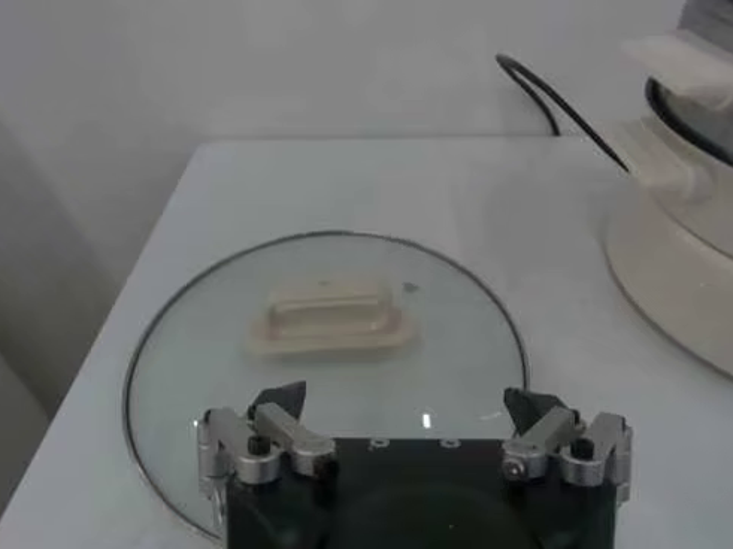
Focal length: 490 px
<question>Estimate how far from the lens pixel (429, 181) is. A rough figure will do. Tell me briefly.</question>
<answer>The estimated depth of pixel (429, 181) from the camera is 53 cm.</answer>
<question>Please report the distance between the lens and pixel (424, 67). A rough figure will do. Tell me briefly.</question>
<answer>The camera sees pixel (424, 67) at a depth of 55 cm.</answer>
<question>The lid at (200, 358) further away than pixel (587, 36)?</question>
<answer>no</answer>
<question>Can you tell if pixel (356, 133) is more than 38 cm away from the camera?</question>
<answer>yes</answer>
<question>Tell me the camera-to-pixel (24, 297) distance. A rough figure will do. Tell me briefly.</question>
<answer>In this image, the depth of pixel (24, 297) is roughly 68 cm.</answer>
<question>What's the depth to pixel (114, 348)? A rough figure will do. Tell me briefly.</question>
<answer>Pixel (114, 348) has a depth from the camera of 35 cm.</answer>
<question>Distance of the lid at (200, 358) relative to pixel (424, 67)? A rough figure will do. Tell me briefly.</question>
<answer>Measured in 3D, the distance from pixel (424, 67) to the lid at (200, 358) is 40 cm.</answer>
